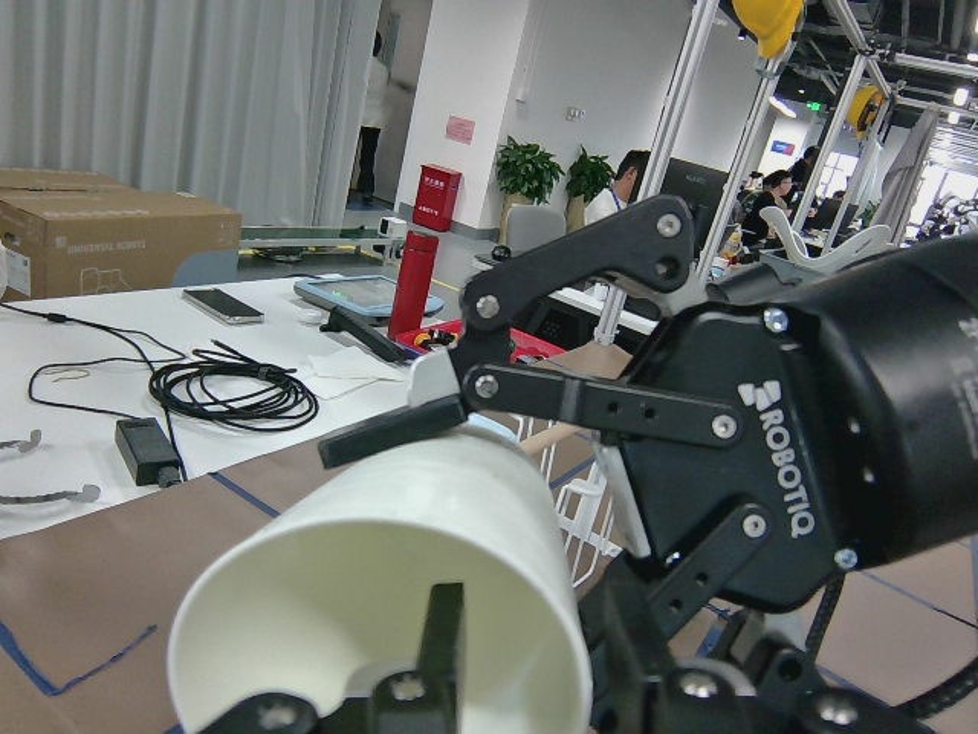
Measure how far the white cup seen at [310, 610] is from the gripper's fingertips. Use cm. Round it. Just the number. 6
